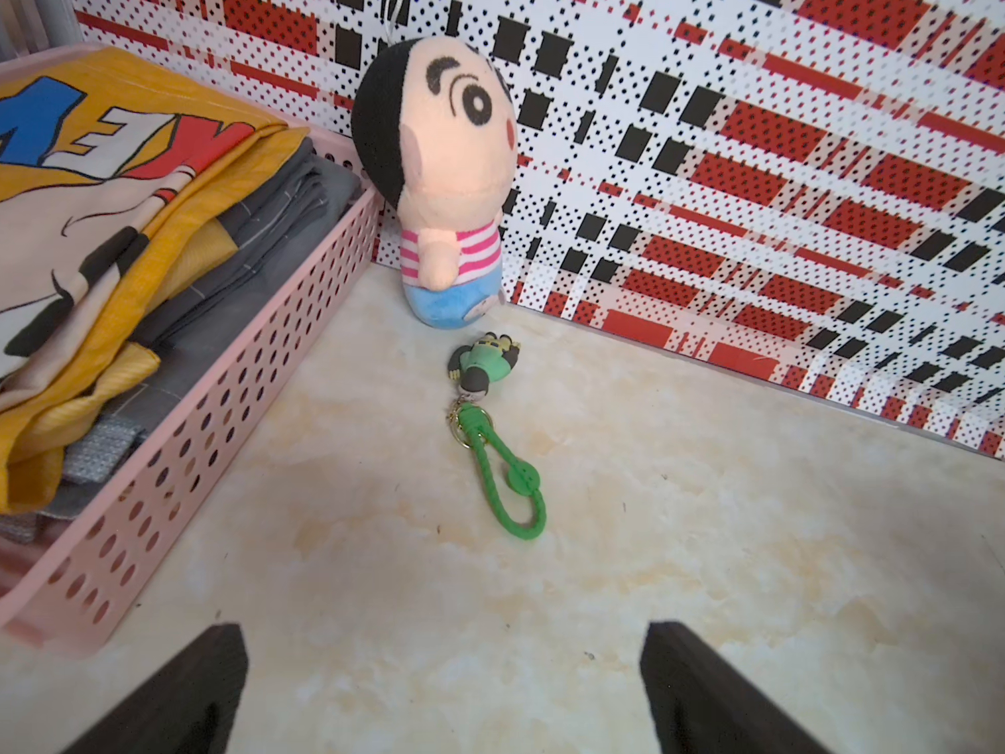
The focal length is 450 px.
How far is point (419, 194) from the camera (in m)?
0.271
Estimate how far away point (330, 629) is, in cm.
21.7
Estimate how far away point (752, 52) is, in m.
0.291
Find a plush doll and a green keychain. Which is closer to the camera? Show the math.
Plush doll: pixel (433, 114), depth: about 24.5 cm
Green keychain: pixel (482, 363), depth: about 32.2 cm
Compare the depths: 24.5 < 32.2
Closer to the camera: plush doll
